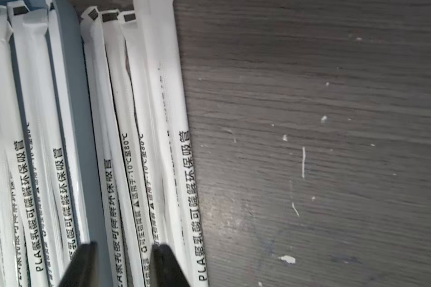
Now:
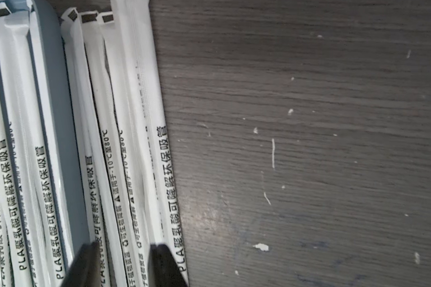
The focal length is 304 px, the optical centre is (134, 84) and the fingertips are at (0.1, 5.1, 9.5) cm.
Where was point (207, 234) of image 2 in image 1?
[230, 243]
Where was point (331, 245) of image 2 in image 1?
[364, 261]
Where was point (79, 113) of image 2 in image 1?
[98, 116]
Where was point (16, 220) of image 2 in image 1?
[33, 222]
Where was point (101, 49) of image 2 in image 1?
[122, 50]
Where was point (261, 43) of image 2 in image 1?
[293, 45]
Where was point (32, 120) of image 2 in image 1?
[50, 121]
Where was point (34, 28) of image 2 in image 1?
[53, 27]
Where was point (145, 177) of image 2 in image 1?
[166, 183]
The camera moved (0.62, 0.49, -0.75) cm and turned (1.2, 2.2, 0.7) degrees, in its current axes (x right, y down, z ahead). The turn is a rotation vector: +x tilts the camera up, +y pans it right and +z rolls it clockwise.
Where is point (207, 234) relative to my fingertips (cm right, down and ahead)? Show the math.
In image 1: (230, 243)
Lens distortion: small
With the camera's turn undone = (230, 243) rotated by (-1.2, -2.2, -0.7) degrees = (220, 248)
Disparity in y = 248 - 234 = 14 px
Pixels from centre = 248 - 84 = 164 px
Depth = (focal length * move down - pixels from centre * move ahead) / disparity = (304 * 0.49 - 164 * (-0.75)) / 14 = (148.96 - (-123)) / 14 = 271.96 / 14 = 19.4 cm
Right of the camera: about 4.7 cm
Down from the camera: about 9.0 cm
From the fingertips = (right, down, depth) - fingertips = (4.7, 9.0, 19.4) - (0.1, 5.1, 9.5) = (4.6, 3.9, 9.9) cm
Between the fingers? no
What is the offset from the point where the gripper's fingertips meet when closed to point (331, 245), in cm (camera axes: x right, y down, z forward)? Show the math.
In image 1: (364, 261)
Lens distortion: small
With the camera's turn undone = (364, 261) rotated by (-1.2, -2.2, -0.7) degrees = (351, 262)
Disparity in x = 351 - 331 = 20 px
Pixels from centre = 351 - 134 = 217 px
Depth = (focal length * move right - pixels from centre * move ahead) / disparity = (304 * 0.62 - 217 * (-0.75)) / 20 = (188.48 - (-162.75)) / 20 = 351.23 / 20 = 17.6 cm
Right of the camera: about 11.5 cm
Down from the camera: about 8.8 cm
From the fingertips = (right, down, depth) - fingertips = (11.5, 8.8, 17.6) - (0.1, 5.1, 9.5) = (11.4, 3.7, 8.1) cm
Between the fingers? no
